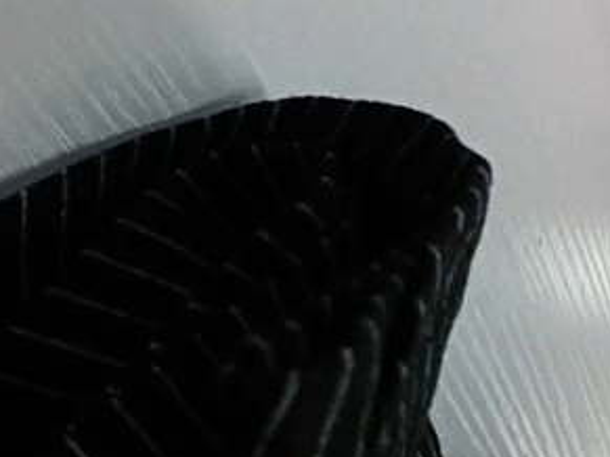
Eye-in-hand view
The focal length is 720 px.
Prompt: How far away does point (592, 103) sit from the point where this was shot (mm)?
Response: 194 mm

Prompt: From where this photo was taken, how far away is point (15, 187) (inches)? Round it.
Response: 3 in

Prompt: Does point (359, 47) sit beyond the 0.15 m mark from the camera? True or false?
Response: False

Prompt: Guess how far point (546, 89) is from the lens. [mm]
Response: 173 mm

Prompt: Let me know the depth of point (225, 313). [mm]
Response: 65 mm

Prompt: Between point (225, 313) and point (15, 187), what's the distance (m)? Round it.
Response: 0.03 m

